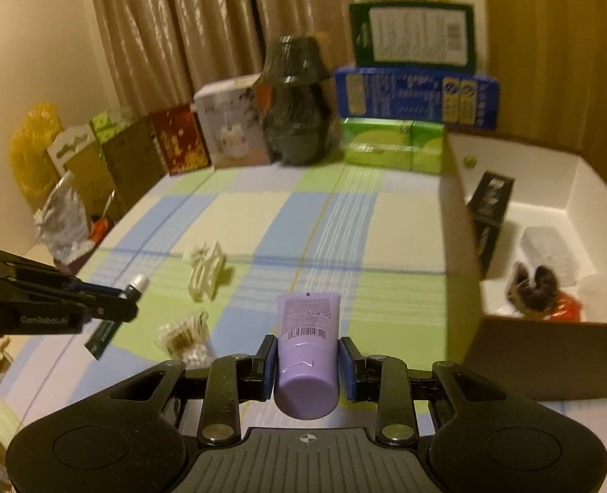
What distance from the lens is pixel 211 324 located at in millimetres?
327

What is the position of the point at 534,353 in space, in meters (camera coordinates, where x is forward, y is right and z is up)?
(0.152, 0.154, -0.067)

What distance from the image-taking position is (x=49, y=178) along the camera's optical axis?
3.585 ft

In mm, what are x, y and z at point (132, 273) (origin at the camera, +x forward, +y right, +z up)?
(425, -267, -37)

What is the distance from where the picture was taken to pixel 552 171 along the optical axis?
35.3 centimetres

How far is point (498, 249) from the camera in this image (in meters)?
0.342

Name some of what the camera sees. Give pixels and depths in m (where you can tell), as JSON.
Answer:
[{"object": "open brown cardboard box", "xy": [460, 232]}, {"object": "black box", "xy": [491, 207], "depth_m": 0.283}, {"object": "green tube", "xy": [111, 326]}, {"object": "lilac tube", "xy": [308, 335], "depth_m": 0.127}]

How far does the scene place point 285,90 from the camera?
50.2 cm

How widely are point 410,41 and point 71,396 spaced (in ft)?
2.244

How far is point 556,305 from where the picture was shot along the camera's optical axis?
9.33 inches

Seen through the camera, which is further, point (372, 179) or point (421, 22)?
point (372, 179)

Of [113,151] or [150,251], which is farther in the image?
[113,151]

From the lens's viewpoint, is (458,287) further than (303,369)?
Yes

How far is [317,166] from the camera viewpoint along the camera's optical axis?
0.588m

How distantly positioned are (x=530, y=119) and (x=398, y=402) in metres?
0.782

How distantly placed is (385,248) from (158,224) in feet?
1.306

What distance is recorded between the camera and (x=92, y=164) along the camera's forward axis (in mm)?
1007

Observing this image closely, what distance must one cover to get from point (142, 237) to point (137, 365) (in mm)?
276
